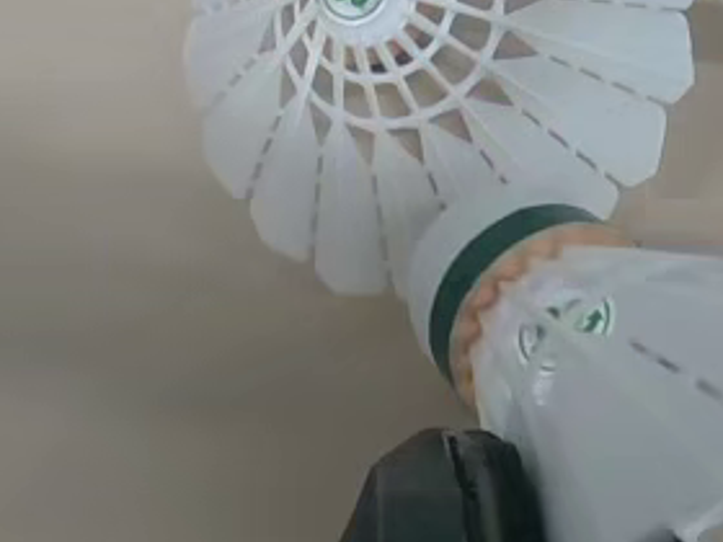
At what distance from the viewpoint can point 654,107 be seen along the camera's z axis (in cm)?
13.7

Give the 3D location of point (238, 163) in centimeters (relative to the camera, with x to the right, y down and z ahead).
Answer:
(-1.6, -1.4, 14.0)

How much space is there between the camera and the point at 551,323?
3.88 inches

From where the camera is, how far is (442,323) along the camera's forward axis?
0.376ft

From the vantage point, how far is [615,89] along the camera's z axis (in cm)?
13.8

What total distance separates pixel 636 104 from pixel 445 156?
2.6 centimetres

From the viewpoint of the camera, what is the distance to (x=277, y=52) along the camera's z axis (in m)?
0.14

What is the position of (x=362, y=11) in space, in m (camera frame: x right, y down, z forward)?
(0.000, -0.035, 0.142)

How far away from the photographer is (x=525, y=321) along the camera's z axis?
0.331 feet

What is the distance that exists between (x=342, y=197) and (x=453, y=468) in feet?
0.21

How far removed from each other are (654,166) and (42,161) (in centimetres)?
10.3

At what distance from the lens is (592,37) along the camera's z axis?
0.457 ft

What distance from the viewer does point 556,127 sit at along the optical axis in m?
0.14

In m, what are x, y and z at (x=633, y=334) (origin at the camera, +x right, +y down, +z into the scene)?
(0.026, 0.006, 0.094)

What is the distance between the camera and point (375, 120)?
141 mm
